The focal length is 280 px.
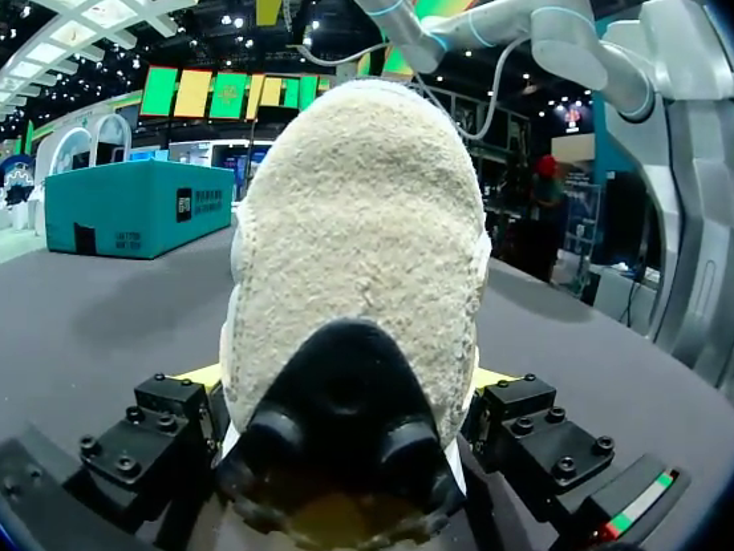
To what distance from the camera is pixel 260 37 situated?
3.83m

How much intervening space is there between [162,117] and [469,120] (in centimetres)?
605.2

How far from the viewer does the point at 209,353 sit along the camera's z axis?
15.0 cm

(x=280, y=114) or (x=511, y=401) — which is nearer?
(x=511, y=401)

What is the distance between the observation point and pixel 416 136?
0.08 metres

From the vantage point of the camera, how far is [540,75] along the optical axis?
2.99 meters

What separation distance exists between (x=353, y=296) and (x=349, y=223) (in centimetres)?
2.0

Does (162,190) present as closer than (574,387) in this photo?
No

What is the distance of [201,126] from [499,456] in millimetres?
6452

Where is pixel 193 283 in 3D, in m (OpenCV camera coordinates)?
(-0.182, 0.010, 0.254)

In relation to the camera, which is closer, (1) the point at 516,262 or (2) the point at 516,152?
(2) the point at 516,152

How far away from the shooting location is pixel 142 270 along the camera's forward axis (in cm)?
26.5

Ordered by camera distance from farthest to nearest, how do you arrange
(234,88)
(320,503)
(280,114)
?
(234,88) → (280,114) → (320,503)

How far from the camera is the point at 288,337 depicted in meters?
0.07

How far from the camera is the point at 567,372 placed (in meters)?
0.16

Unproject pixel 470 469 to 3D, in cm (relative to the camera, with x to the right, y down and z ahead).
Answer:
(4.4, 8.2, 9.2)

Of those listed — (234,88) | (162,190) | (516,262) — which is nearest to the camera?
(162,190)

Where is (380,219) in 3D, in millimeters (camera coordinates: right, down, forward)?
(4, -15, 76)

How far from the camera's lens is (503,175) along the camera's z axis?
92.24 inches

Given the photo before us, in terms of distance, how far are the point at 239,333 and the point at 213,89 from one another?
654.4 centimetres

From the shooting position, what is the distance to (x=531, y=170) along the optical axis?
229.2cm

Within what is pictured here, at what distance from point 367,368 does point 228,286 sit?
24.4 cm

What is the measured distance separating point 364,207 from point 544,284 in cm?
45.2
